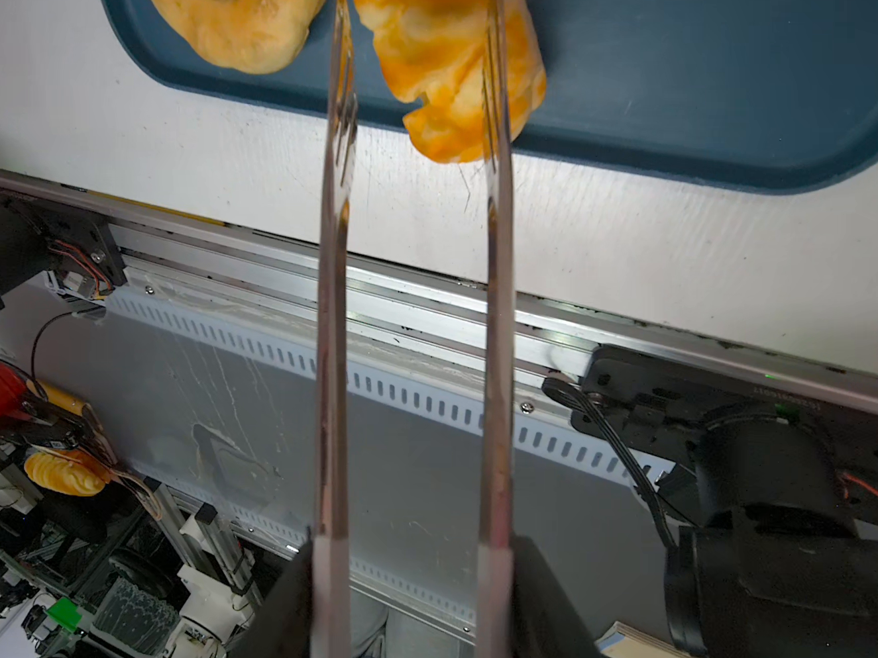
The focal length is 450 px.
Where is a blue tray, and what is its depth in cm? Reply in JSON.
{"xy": [755, 46], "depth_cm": 17.1}
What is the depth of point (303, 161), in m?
0.28
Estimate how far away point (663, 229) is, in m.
0.23
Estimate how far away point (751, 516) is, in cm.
17.4
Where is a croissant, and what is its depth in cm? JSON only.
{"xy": [70, 474], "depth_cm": 69.3}
